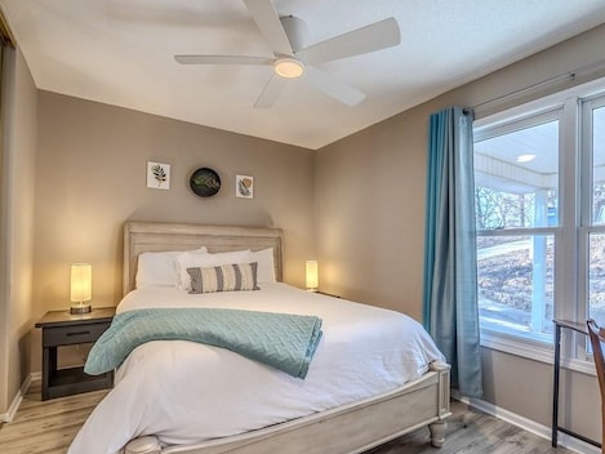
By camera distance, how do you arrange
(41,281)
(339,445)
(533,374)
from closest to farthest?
(339,445), (533,374), (41,281)

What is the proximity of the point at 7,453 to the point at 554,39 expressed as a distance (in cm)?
423

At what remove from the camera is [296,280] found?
4386 millimetres

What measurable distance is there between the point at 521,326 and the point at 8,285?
11.9 ft

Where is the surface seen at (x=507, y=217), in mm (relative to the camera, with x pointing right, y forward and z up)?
(1599, 2554, 67)

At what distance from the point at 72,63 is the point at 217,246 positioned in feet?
6.58

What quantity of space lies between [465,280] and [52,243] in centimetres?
358

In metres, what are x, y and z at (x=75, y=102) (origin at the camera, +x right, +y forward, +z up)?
(-2.13, 3.25, 1.16)

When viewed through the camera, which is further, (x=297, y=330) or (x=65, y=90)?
(x=65, y=90)

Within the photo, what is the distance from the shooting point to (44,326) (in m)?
2.57

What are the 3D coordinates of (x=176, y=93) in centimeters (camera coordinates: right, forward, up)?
(-113, 309, 119)

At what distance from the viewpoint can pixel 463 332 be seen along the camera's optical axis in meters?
2.49

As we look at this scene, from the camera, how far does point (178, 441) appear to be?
1.30 metres

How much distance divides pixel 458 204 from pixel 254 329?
187 cm

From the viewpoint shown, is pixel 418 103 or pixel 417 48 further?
pixel 418 103

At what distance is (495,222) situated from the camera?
2.62 metres

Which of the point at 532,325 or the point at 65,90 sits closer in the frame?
the point at 532,325

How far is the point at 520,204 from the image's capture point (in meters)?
2.48

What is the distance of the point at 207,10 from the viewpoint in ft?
6.68

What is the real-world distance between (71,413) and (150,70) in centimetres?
265

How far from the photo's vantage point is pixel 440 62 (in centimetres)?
250

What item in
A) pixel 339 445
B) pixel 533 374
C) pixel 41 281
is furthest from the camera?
pixel 41 281

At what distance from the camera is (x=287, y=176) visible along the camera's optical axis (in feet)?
14.5
